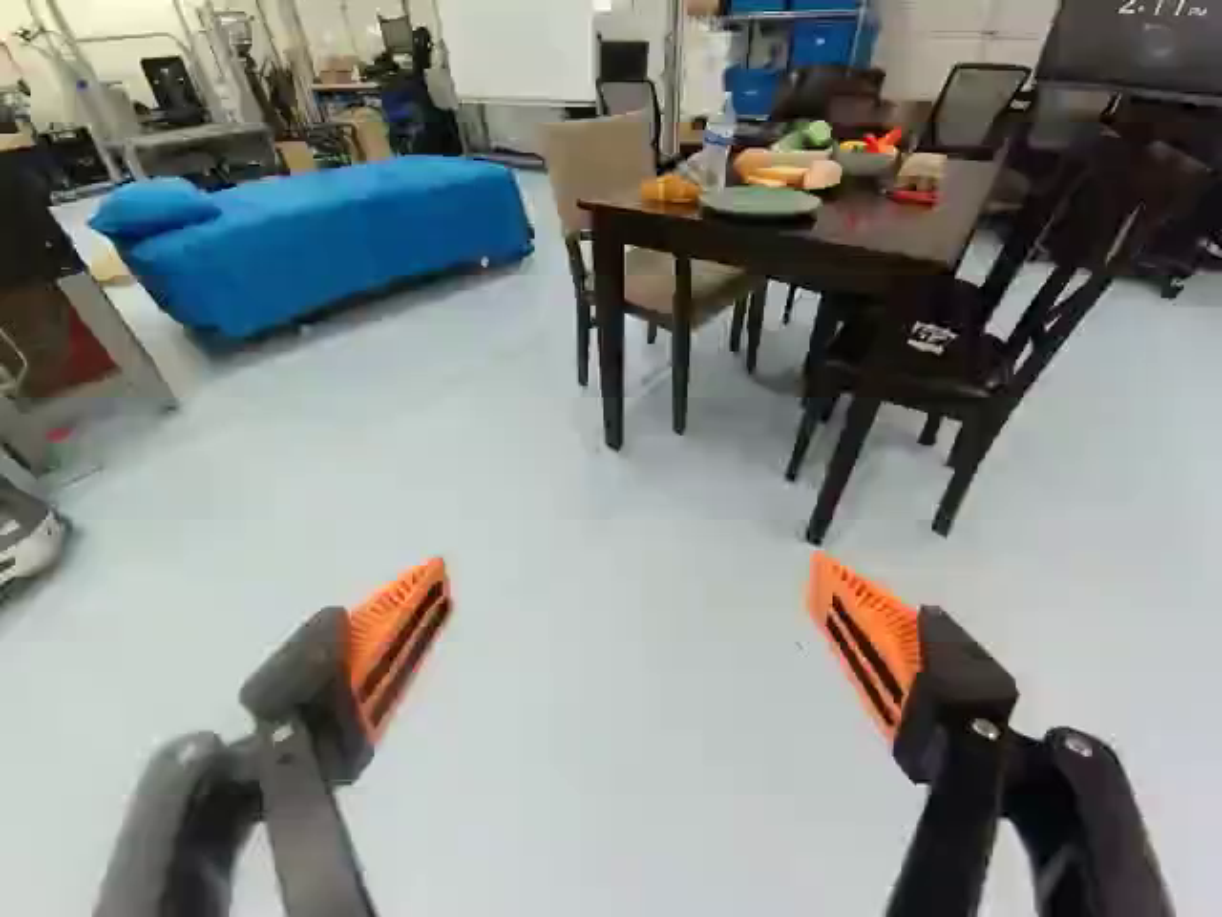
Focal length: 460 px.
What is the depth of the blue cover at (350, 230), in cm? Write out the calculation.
Physical size ~ 171.0 cm
Edges: (148, 288), (515, 183)
Apparent size = sqrt((515 - 148)**2 + (288 - 183)**2) = 382 px
Distance from the camera = focal length * physical size / apparent size = 460 * 171.0 / 382 = 205.9 cm
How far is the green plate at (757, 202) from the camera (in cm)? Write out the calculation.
Physical size ~ 24.6 cm
Edges: (701, 202), (820, 202)
Apparent size = 820 - 701 = 119 px
Distance from the camera = focal length * physical size / apparent size = 460 * 24.6 / 119 = 95.1 cm
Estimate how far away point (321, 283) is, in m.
2.08
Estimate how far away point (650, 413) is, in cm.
165.0
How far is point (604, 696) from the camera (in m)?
0.93
